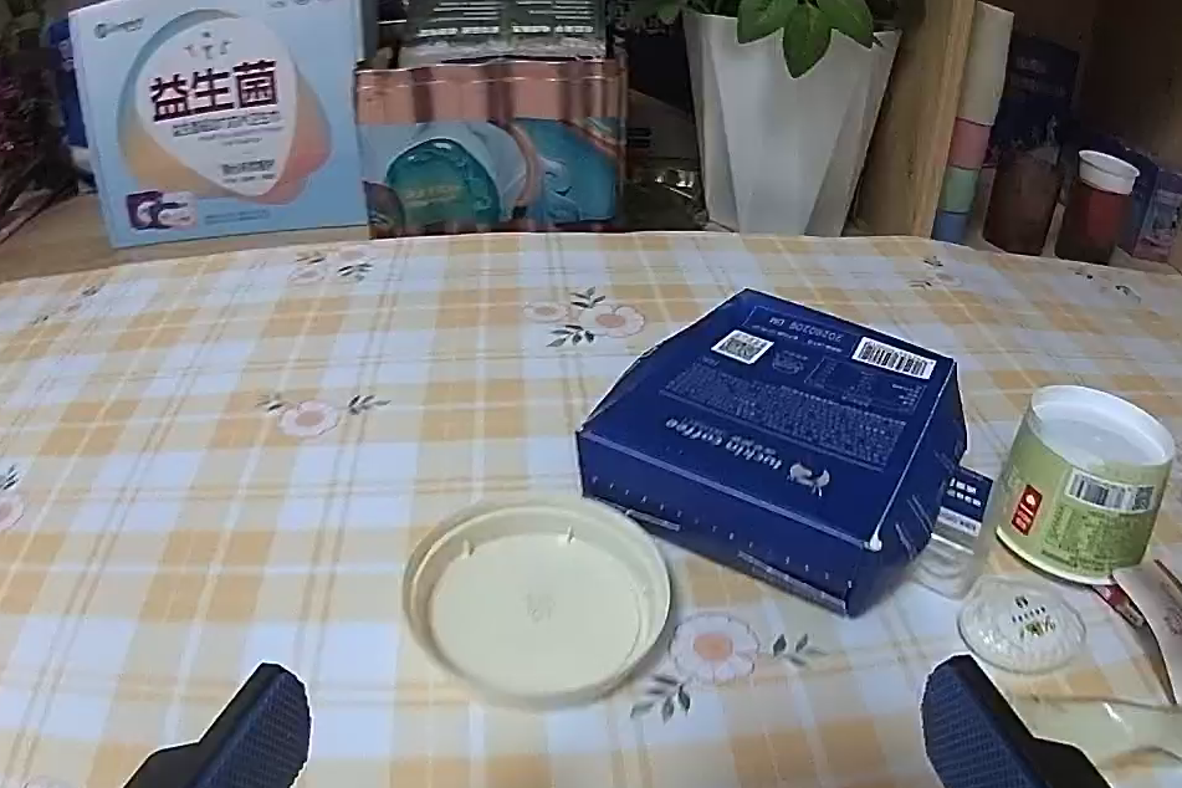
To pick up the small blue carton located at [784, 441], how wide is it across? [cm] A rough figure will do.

around 14 cm

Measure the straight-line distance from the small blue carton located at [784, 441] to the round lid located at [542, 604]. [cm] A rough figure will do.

around 11 cm

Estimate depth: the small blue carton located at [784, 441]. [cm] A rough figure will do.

around 28 cm

